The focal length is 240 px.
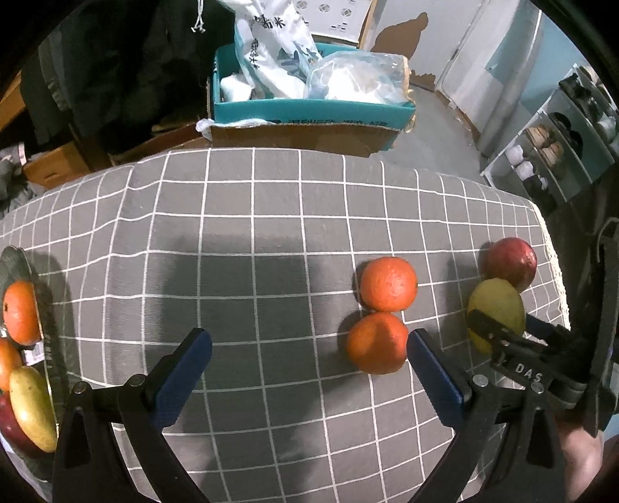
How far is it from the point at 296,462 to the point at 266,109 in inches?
15.73

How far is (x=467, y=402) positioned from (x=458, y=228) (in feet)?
0.746

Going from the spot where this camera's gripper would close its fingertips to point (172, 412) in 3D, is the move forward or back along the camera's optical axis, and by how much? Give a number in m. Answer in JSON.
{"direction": "back", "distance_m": 0.068}

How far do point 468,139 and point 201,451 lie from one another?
1.645 meters

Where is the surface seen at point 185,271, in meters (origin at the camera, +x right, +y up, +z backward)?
(-0.087, -0.007, -0.153)

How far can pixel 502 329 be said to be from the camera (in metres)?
0.127

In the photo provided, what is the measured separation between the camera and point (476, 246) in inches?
9.18

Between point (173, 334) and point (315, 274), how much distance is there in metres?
0.114

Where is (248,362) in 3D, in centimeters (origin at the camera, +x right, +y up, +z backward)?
(-4.1, -6.9, -14.8)

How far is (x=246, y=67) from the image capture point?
0.287 metres

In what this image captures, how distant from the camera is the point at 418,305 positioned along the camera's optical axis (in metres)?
0.197

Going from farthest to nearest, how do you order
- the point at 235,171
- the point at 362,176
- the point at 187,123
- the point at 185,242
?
the point at 187,123, the point at 362,176, the point at 235,171, the point at 185,242

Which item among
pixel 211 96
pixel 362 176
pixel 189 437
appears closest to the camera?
pixel 189 437

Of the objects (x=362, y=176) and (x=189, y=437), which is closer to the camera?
(x=189, y=437)

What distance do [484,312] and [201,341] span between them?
0.212 metres

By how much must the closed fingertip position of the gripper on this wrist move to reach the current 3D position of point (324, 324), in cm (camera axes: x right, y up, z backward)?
(1.3, -1.2, -4.3)

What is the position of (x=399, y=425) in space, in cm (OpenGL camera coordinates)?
(7.6, -13.7, -15.3)

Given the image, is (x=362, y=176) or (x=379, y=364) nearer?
(x=379, y=364)

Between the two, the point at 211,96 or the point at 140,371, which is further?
the point at 211,96

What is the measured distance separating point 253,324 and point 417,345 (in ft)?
0.360

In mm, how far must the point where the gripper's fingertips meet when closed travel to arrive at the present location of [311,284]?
53

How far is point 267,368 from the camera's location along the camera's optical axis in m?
0.151

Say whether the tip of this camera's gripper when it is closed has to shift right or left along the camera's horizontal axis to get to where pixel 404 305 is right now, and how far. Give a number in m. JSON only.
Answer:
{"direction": "right", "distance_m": 0.069}

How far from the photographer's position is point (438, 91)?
1197 millimetres

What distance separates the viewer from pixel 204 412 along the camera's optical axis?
0.124 m

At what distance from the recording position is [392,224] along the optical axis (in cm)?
21.3

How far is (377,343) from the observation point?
13.6cm
